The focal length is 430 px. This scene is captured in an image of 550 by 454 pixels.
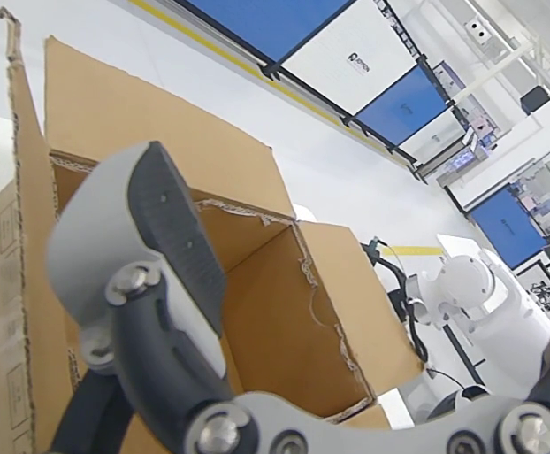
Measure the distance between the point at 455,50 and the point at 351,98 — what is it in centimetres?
286.6

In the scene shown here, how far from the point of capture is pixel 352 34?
10.938 ft

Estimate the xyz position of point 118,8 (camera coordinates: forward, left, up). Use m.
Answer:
(2.159, 0.796, 1.088)

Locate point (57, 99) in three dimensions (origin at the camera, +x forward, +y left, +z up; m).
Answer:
(0.357, 0.169, 0.100)

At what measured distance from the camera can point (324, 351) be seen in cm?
51.4

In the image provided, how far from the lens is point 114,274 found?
92 millimetres

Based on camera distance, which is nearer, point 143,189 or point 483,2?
point 143,189

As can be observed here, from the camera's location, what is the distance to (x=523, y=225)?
5327 mm

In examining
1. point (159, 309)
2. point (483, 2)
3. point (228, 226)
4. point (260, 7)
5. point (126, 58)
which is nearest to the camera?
point (159, 309)

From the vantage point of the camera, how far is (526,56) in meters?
5.61

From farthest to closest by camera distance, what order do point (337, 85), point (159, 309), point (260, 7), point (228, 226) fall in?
point (337, 85) → point (260, 7) → point (228, 226) → point (159, 309)

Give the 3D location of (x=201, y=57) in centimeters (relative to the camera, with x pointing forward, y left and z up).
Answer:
(258.9, 45.9, 102.1)

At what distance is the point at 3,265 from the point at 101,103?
0.494 feet

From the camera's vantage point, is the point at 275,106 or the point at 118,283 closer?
the point at 118,283

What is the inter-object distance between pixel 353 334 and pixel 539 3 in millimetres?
7073

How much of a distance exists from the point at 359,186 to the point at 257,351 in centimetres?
319.8

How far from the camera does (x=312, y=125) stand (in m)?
3.57

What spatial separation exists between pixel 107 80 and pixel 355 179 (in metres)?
3.34

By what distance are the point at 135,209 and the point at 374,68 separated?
4.15 metres

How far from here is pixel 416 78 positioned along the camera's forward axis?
4.13 meters

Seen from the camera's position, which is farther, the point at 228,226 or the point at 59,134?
the point at 228,226

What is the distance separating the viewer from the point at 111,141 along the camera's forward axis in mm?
385

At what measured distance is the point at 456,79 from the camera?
18.826 feet
